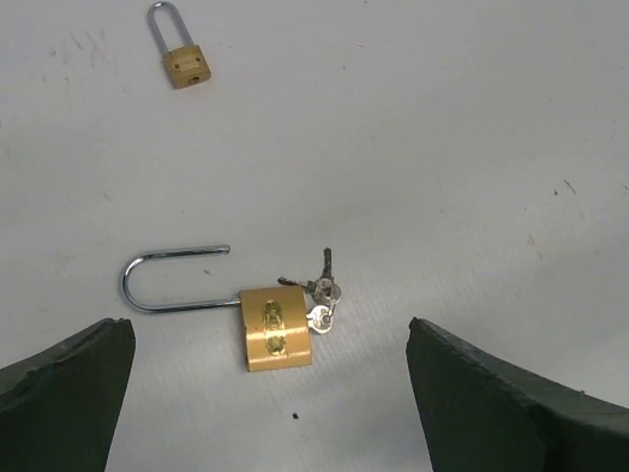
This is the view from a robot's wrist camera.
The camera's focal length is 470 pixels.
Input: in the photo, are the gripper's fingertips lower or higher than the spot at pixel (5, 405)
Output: Higher
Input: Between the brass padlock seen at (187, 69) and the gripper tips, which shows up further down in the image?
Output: The gripper tips
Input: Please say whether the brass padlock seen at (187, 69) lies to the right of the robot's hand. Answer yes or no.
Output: No
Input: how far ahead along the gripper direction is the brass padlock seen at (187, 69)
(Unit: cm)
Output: 26.7 cm
